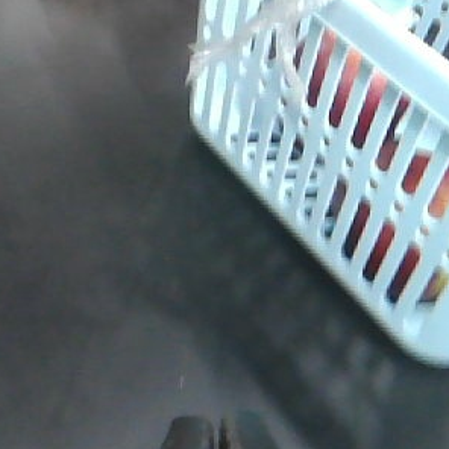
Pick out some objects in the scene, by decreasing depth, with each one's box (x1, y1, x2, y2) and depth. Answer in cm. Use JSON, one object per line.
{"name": "red apple", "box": [343, 200, 396, 281], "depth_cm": 35.6}
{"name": "red apple", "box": [296, 30, 410, 147], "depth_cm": 32.7}

